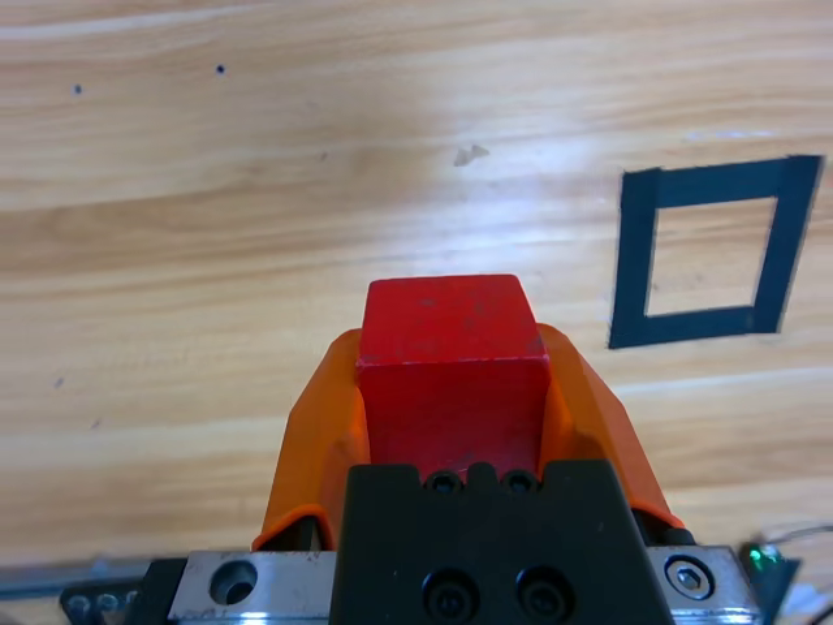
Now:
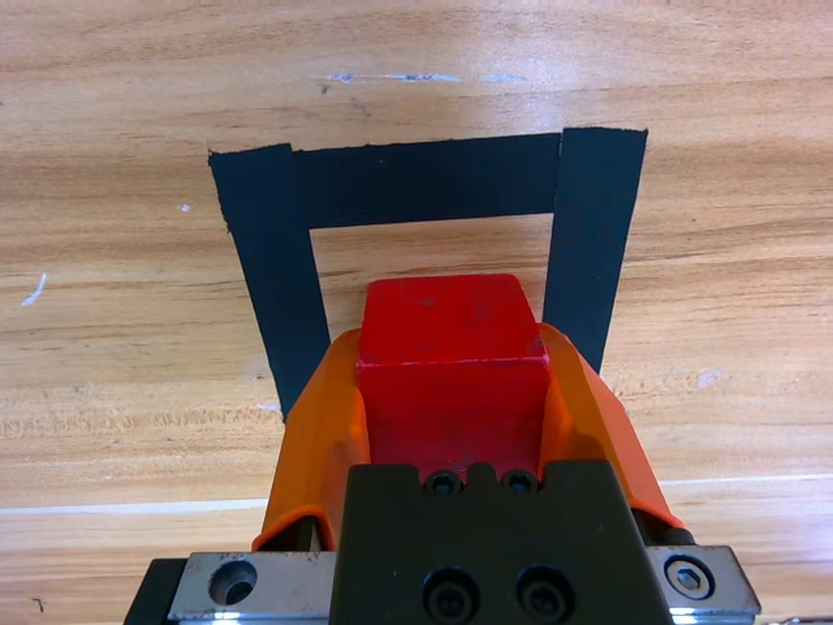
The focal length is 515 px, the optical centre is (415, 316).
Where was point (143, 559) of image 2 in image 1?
hidden
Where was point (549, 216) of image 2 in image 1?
[774, 199]
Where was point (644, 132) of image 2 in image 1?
[823, 155]
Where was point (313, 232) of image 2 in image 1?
[659, 211]
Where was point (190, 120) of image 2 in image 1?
[620, 157]
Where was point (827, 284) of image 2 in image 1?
out of view
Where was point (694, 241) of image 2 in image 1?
out of view
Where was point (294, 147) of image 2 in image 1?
[663, 168]
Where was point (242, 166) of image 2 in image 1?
[636, 178]
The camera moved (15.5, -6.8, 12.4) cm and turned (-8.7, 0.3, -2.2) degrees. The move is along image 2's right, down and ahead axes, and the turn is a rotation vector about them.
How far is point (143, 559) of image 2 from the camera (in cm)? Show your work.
Match in image 1: hidden, so can't triangulate
Estimated depth ~ 21.7 cm
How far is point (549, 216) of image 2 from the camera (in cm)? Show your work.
Match in image 1: (774, 199)
Lens distortion: small
Corrected for the turn = (774, 199) rotated by (8.7, -0.3, 2.2) degrees = (792, 129)
Parallax in x = 792 - 549 = 243 px
Pixels from centre = 792 - 415 = 377 px
Depth = (focal length * move right - pixels from centre * move ahead) / parallax = (515 * 15.5 - 377 * 12.4) / 243 = (7982.5 - 4674.8) / 243 = 3307.7 / 243 = 13.6 cm
